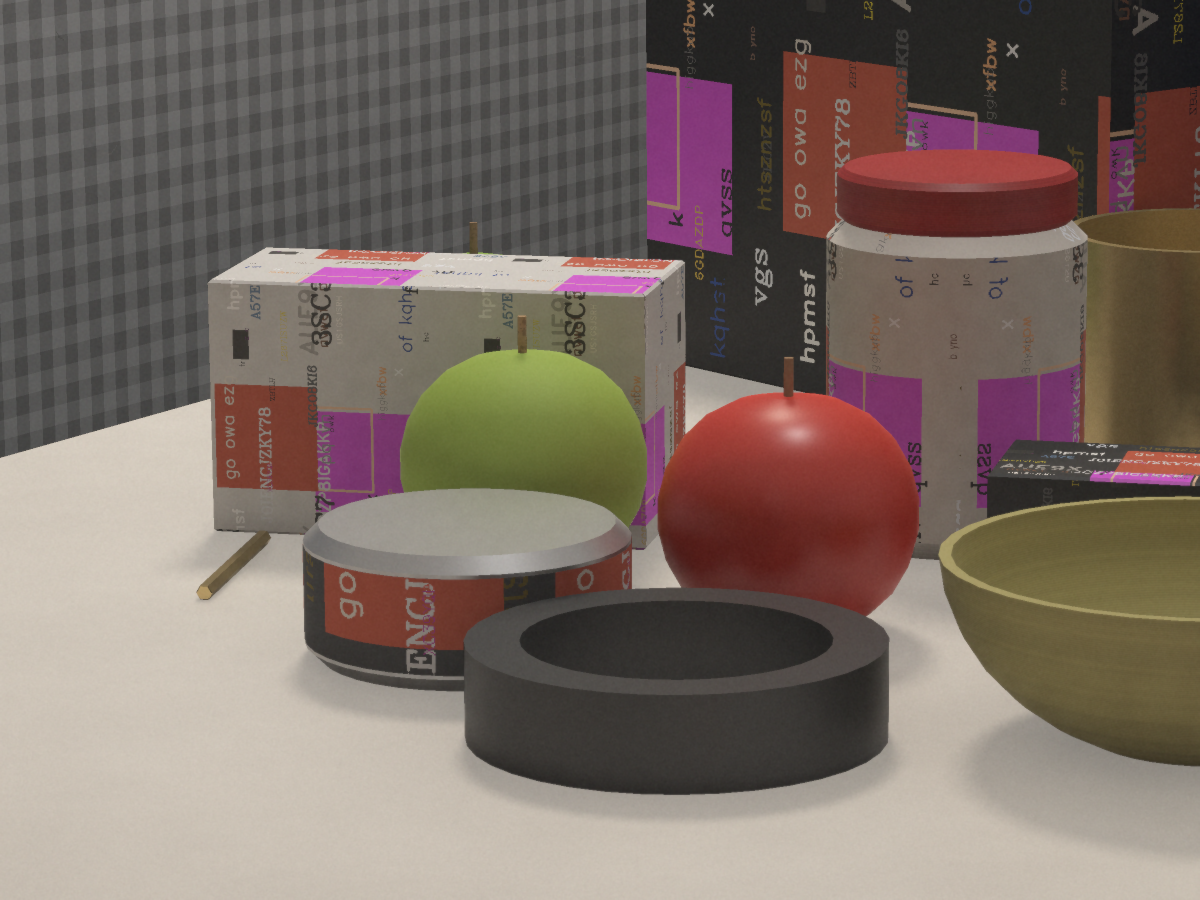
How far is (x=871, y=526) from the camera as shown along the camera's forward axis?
1.18 meters

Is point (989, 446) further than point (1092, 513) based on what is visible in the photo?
Yes

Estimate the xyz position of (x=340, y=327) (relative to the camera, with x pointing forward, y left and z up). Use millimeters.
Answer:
(1310, 74, 35)

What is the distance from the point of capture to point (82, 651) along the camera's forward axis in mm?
1199

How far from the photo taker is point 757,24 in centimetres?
151.3

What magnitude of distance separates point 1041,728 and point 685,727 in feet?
0.34

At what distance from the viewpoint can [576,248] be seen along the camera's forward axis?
80.12 inches

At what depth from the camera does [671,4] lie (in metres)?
1.55

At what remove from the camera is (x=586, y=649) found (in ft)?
3.75

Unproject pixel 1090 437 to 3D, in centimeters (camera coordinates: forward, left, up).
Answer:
(135.7, -14.5, 0.4)

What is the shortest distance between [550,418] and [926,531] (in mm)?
118

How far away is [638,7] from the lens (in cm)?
205.6

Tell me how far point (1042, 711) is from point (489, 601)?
0.15m

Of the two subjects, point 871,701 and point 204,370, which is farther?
point 204,370

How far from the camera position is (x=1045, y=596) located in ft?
3.77

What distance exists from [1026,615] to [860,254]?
0.776 ft
